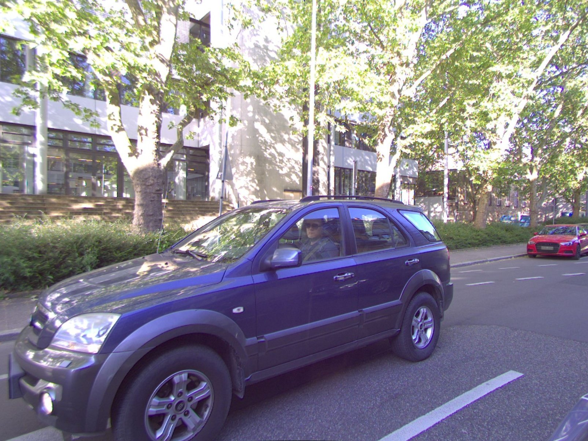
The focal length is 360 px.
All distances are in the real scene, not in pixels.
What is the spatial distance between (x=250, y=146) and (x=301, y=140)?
3.39 metres

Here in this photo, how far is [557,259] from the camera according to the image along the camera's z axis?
45.6 ft

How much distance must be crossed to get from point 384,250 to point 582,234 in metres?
15.9

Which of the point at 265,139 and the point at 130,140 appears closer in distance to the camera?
the point at 130,140

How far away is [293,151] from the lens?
20.6 meters

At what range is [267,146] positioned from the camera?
64.0ft

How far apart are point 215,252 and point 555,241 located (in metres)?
16.2

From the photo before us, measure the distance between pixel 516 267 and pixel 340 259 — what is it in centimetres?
960

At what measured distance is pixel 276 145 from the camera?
19.9m

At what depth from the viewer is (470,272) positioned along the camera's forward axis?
10.6m

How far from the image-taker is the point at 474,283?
8.56 meters

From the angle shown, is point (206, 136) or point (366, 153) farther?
point (366, 153)

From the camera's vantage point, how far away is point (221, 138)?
19.6m

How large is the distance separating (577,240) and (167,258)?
55.3ft

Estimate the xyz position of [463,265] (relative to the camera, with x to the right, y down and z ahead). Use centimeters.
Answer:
(584, 149, 1249)

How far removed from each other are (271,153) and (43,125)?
10876 millimetres

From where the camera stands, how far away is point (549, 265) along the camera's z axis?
1221 centimetres

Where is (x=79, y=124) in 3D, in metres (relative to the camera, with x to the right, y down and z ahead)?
(-10.63, -4.57, 18.18)

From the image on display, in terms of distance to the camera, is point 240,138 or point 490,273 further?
point 240,138

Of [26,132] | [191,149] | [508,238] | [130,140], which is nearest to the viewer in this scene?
[130,140]

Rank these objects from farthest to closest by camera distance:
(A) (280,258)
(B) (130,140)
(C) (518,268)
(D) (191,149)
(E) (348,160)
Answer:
(E) (348,160)
(D) (191,149)
(C) (518,268)
(B) (130,140)
(A) (280,258)

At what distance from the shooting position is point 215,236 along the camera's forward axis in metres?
3.27

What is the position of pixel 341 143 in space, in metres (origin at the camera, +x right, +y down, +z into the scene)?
(4.01, -6.21, 30.42)
